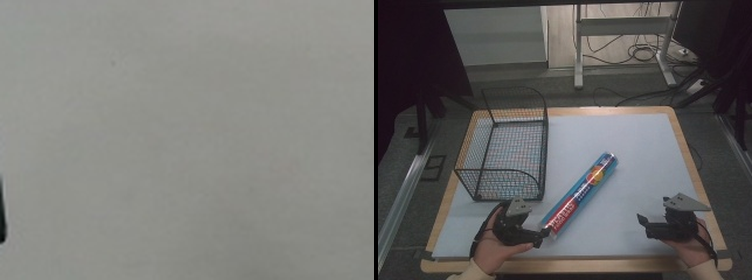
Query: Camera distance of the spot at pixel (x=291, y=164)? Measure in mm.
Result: 159
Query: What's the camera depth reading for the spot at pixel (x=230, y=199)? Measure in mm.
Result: 154
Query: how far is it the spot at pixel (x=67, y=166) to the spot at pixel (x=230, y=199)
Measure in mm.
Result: 47
